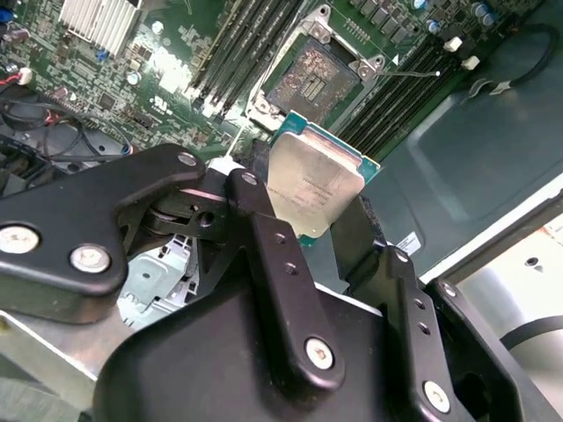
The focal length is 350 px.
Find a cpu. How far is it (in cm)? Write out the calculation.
Pixel: (314, 186)
Edges: (269, 156), (346, 205)
Span in pixels = √((346 - 269)² + (205 - 156)²) = 91 px
Physical span ≈ 4.0 cm
Depth = focal length · physical span / span in pixels = 350 · 4.0 / 91 = 15.4 cm
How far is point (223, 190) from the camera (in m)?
0.108
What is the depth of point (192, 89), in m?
0.284
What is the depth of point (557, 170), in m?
0.160
